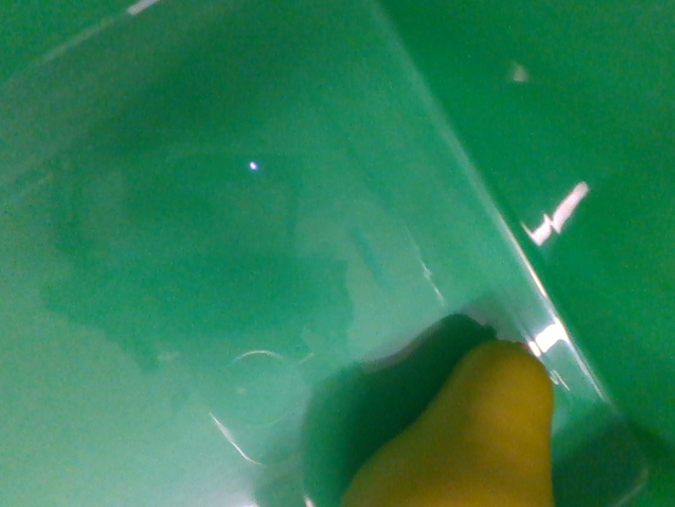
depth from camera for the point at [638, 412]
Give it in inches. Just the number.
10.1
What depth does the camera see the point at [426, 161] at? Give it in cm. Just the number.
24.2
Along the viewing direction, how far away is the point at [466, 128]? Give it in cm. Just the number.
23.5
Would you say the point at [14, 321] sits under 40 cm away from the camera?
Yep.
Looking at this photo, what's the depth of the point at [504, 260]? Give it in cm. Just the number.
25.2
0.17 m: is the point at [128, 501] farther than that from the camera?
Yep.
